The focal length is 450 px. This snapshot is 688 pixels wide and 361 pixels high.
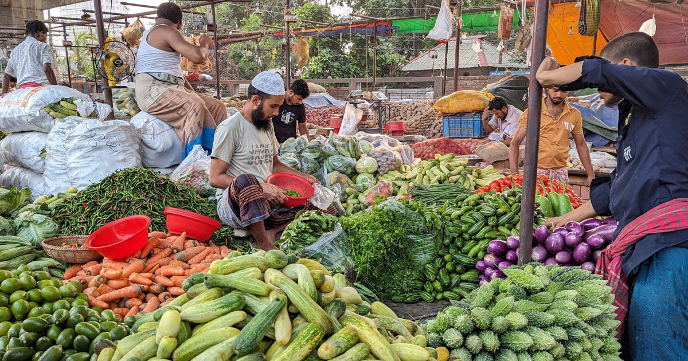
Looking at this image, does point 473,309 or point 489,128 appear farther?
point 489,128

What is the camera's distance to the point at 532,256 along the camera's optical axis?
306 centimetres

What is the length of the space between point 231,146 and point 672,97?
3.06m

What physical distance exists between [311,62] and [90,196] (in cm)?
1673

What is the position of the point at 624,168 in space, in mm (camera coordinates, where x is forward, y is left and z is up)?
(2361, -1484, 62)

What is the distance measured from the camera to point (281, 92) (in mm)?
3734

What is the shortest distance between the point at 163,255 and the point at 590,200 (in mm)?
3009

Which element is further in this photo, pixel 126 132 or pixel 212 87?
pixel 212 87

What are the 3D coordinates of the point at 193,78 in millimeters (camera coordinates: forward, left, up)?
(15719, 5307, 3609)

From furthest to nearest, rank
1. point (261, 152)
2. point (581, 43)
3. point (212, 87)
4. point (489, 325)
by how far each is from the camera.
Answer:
point (212, 87)
point (581, 43)
point (261, 152)
point (489, 325)

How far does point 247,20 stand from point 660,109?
85.1ft

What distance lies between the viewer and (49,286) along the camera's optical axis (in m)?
2.58

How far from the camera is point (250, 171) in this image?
13.4 ft

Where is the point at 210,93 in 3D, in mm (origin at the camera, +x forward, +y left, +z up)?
(16141, 4847, 3166)

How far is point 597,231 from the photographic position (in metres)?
2.90

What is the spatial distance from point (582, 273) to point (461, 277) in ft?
3.89

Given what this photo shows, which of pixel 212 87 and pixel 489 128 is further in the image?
pixel 212 87

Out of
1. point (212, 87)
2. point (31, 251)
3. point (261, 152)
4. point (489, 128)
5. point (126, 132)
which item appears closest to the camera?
point (31, 251)

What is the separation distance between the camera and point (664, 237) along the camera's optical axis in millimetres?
2119

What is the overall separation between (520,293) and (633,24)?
10.4 m

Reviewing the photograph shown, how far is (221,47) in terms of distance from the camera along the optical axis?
22688 mm

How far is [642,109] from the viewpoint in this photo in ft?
7.14

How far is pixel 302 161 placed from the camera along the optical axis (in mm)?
5918
